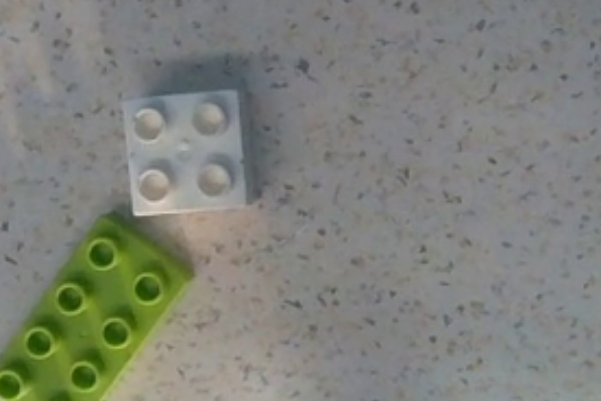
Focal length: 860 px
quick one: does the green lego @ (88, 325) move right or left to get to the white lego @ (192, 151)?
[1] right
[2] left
1

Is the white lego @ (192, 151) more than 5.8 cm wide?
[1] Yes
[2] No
2

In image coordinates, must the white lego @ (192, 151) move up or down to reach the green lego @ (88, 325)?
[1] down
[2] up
1

